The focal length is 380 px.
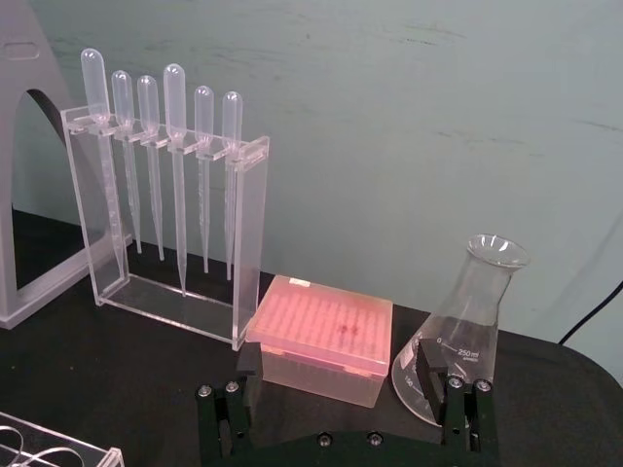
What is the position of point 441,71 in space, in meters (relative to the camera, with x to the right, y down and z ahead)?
(0.193, -0.242, 0.565)

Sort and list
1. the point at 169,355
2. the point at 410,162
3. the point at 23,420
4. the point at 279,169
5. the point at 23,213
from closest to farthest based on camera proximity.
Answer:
the point at 23,420, the point at 169,355, the point at 23,213, the point at 410,162, the point at 279,169

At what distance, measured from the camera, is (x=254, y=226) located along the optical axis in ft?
1.034

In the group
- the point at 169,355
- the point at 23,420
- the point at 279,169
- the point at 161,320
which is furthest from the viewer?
the point at 279,169

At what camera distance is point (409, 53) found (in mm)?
563

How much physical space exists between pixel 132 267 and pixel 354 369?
284mm

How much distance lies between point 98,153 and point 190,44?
0.415 metres

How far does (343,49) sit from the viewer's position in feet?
1.905

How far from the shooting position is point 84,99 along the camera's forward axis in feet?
2.426

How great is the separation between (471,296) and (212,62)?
574 millimetres

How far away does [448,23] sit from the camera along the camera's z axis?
535 mm

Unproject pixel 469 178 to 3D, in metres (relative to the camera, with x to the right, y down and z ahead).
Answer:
(0.262, -0.092, 0.629)

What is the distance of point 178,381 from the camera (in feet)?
1.029

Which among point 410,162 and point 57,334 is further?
point 410,162

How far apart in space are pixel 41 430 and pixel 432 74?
1.992 feet

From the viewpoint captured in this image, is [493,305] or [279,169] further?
[279,169]

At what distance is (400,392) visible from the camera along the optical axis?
31.9cm

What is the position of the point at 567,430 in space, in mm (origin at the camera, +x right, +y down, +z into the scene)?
(215, 165, 319)

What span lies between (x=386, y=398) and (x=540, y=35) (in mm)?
518

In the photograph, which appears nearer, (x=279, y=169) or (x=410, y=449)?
(x=410, y=449)

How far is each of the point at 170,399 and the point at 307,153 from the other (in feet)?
1.578

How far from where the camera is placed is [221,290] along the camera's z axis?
430 mm

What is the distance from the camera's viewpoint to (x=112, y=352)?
33.2 centimetres
